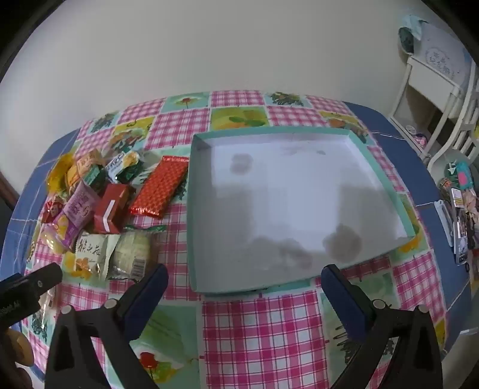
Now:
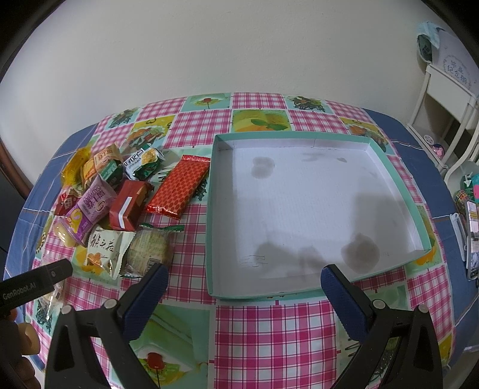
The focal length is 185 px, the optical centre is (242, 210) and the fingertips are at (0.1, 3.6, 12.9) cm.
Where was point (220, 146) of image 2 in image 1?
[198, 145]
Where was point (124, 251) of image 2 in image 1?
[110, 254]
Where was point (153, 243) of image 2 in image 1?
[137, 244]
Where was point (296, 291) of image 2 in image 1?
[279, 283]
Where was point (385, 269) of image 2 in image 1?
[368, 258]
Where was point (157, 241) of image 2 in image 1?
[141, 242]
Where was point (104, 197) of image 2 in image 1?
[88, 202]
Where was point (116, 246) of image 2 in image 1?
[102, 249]
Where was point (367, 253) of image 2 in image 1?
[350, 243]
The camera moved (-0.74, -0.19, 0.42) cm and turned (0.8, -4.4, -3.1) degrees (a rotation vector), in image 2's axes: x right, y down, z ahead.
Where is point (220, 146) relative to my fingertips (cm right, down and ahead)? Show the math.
Same point in image 1: (198, 145)
Lens distortion: small
With the camera's turn undone = (198, 145) rotated by (-0.8, 4.4, 3.1) degrees = (216, 147)
Disparity in x = 216 - 220 = -4 px, too small to triangulate
Estimated depth ≈ 28.1 cm
Right of the camera ≈ -3.6 cm
Down from the camera ≈ -10.2 cm
Offset = (right, down, depth) - fingertips = (-3.6, -10.2, 28.1) - (0.1, 3.6, 12.9) = (-3.7, -13.8, 15.2) cm
If I closed now, would that point be between the fingertips? no
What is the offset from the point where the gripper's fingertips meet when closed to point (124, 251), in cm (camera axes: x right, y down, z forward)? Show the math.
Same point in image 1: (110, 254)
Lens distortion: too large to triangulate
Estimated depth ≈ 18.6 cm
Right of the camera ≈ -14.4 cm
Down from the camera ≈ 5.0 cm
Offset = (right, down, depth) - fingertips = (-14.4, 5.0, 18.6) - (0.1, 3.6, 12.9) = (-14.5, 1.4, 5.7) cm
If I closed now, would that point be between the fingertips? no
